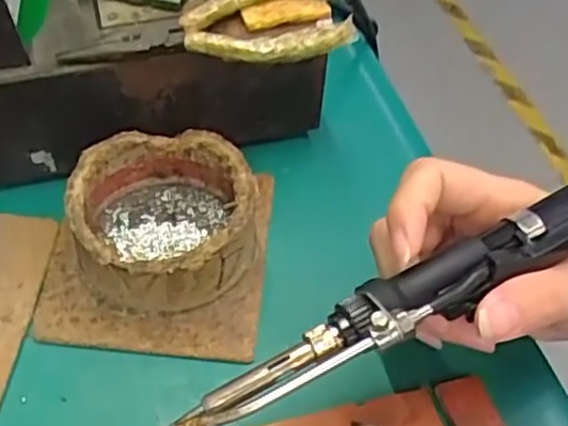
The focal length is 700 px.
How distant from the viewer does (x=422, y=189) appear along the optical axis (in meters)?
0.26

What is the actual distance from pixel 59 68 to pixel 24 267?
3.67 inches

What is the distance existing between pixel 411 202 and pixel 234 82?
0.421ft

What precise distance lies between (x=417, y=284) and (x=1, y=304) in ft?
0.60

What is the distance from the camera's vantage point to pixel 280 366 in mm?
240

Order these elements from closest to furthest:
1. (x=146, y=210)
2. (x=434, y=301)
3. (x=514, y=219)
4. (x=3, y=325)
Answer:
(x=434, y=301)
(x=514, y=219)
(x=3, y=325)
(x=146, y=210)

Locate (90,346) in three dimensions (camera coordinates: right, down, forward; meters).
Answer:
(-0.086, 0.059, 0.297)

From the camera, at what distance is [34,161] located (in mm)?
347

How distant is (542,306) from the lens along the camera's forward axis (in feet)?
0.80

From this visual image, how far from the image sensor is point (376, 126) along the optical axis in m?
0.47

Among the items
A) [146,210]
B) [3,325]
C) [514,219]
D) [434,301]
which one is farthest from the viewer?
[146,210]

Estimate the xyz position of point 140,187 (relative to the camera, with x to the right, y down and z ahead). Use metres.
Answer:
(-0.074, -0.013, 0.353)

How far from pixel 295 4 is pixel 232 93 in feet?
0.17

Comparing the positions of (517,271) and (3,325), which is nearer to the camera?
(517,271)

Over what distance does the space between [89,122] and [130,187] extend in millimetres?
38

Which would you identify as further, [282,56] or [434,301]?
[282,56]

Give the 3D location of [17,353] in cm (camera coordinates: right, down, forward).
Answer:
(-11.7, 6.2, 29.2)

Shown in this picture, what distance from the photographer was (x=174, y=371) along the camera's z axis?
29.4 centimetres

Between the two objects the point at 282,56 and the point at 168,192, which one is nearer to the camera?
the point at 282,56

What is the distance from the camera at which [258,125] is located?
1.234 feet

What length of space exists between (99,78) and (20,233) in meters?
0.08

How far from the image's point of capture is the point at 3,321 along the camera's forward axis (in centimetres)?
29.9

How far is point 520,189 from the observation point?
273mm
